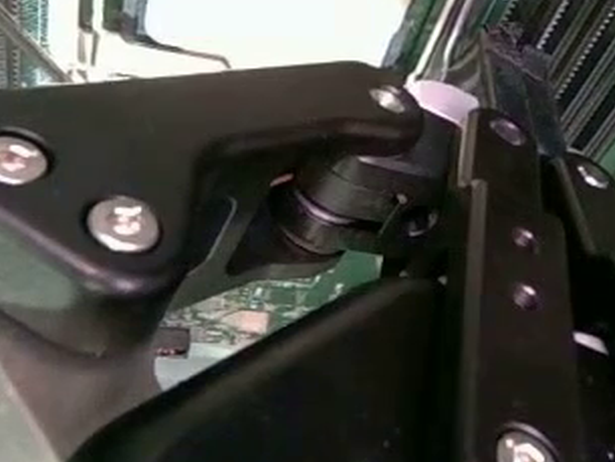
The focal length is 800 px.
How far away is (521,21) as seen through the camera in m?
0.145

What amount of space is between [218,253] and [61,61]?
0.068 m

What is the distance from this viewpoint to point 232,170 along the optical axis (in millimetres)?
96

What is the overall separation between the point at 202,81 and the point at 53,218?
0.105 ft

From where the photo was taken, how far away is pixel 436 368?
7.9cm

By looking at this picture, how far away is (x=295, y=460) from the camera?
6.8 centimetres

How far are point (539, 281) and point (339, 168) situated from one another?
0.034 metres

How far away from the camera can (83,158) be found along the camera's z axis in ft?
0.269

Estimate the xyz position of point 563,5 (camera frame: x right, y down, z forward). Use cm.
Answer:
(4.8, -4.2, 14.2)

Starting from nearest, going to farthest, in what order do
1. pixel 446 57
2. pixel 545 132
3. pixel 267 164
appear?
pixel 267 164, pixel 545 132, pixel 446 57

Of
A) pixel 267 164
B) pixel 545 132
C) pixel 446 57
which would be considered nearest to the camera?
pixel 267 164

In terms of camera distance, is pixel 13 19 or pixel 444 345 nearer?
pixel 444 345

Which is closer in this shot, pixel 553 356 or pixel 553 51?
pixel 553 356

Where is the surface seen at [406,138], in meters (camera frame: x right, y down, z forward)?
(0.014, -0.013, 0.113)

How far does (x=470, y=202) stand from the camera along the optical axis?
98 millimetres

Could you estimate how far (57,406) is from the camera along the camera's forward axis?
0.075m

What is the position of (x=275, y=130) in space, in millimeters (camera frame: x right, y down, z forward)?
(-4, -12, 99)

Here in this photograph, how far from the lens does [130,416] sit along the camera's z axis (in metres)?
0.069

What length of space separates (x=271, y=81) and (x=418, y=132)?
0.078 feet

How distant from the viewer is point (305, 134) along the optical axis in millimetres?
102

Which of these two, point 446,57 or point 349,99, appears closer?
point 349,99
